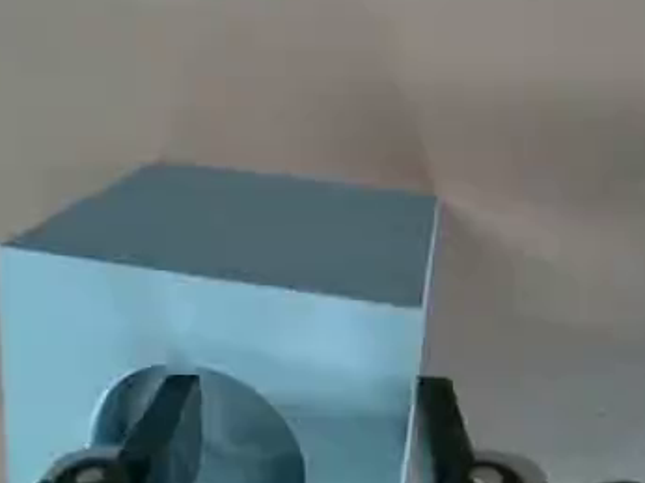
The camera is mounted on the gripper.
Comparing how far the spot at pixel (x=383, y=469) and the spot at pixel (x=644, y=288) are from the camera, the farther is the spot at pixel (x=644, y=288).
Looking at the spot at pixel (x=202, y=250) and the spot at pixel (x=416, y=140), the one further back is the spot at pixel (x=416, y=140).
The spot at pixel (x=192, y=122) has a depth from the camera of two hundred twenty-two millimetres.
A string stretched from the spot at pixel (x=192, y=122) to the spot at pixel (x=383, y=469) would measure one hundred nineteen millimetres.
